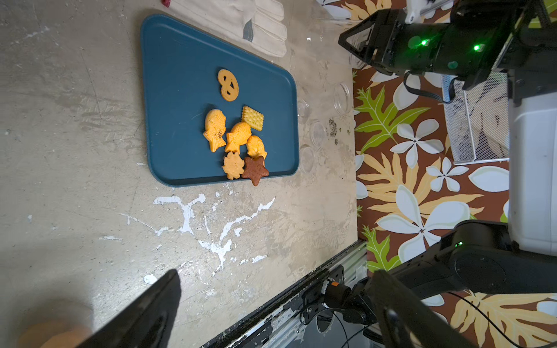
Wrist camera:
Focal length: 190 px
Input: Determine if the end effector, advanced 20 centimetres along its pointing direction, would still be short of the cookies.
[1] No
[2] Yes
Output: [2]
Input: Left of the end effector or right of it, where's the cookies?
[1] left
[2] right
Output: [1]
